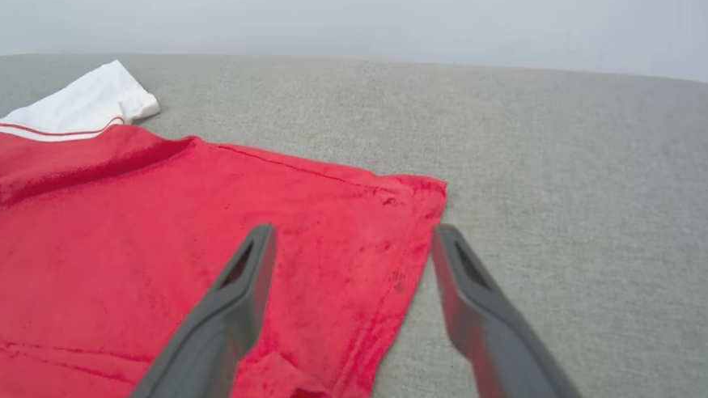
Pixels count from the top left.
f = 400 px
1. Say the depth of the red cloth near <115, 249>. (Unit: millimeters) Roughly is fine.
approximately 250 millimetres
2. Report the depth value at the spot at pixel <685, 228>. (Unit: millimeters) Roughly is fine.
approximately 247 millimetres
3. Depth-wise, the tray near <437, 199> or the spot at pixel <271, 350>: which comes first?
no tray visible
